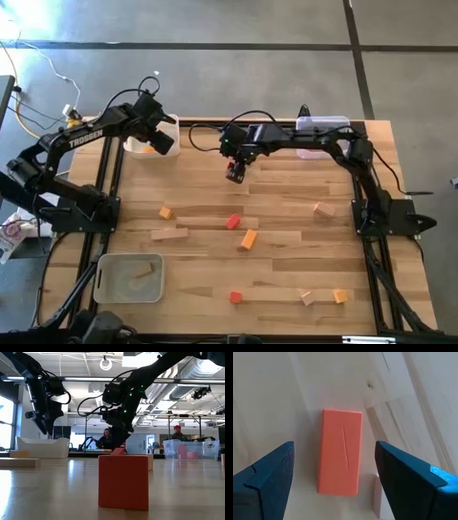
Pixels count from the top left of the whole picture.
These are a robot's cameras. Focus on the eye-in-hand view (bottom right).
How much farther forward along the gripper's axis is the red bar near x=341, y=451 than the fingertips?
22 millimetres
